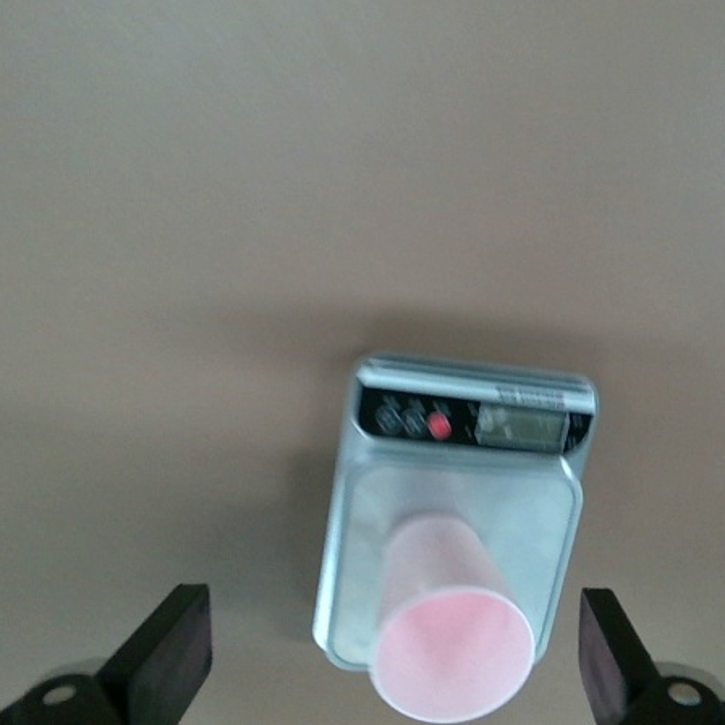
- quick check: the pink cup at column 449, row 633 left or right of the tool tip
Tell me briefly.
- Right, that's it.
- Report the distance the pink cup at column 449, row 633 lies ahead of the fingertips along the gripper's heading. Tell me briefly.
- Approx. 11.8 centimeters.
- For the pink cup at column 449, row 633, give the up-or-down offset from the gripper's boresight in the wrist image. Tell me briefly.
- Jog 7.2 centimeters down.
